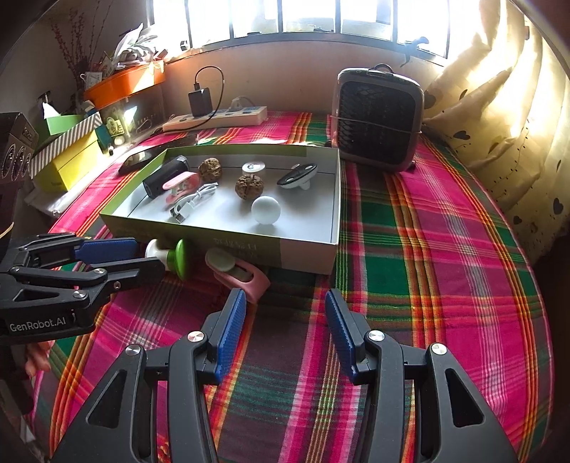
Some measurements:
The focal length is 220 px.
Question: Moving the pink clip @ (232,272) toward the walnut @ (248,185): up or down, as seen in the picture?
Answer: Up.

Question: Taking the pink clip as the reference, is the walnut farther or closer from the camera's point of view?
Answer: Farther.

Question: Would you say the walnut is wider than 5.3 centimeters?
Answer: No.

